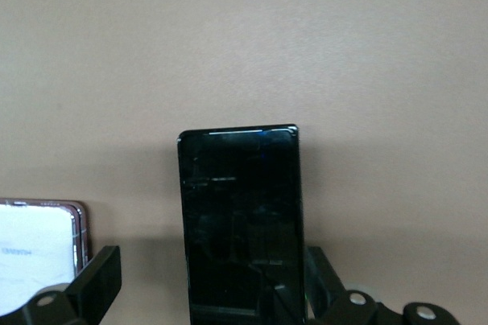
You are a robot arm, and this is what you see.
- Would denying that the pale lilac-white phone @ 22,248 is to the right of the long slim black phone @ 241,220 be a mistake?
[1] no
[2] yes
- 1
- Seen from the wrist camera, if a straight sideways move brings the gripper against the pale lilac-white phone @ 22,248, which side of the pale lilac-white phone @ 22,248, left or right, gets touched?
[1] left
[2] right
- 2
